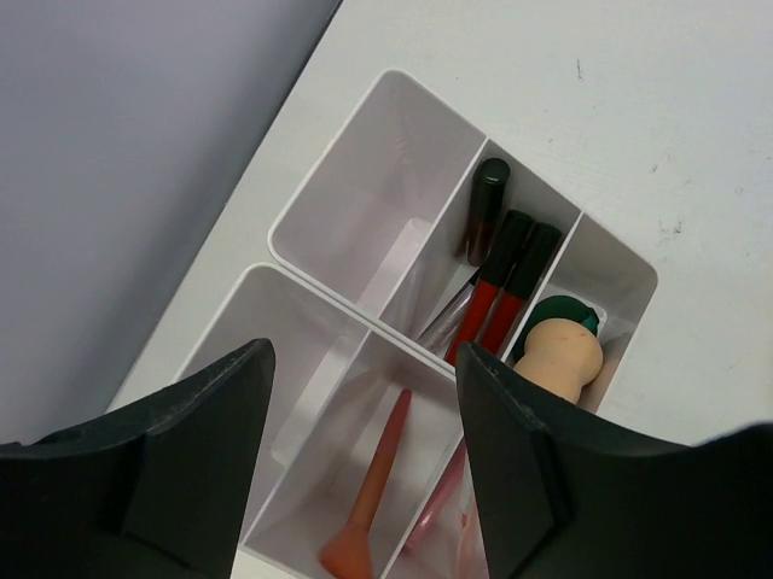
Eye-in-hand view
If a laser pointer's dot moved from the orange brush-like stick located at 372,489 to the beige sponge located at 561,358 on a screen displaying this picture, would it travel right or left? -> Right.
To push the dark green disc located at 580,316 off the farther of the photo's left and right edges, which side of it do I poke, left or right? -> Right.
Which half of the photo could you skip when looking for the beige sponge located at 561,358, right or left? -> Left.
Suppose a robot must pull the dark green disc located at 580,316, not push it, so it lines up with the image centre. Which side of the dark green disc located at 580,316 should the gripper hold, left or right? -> Left.
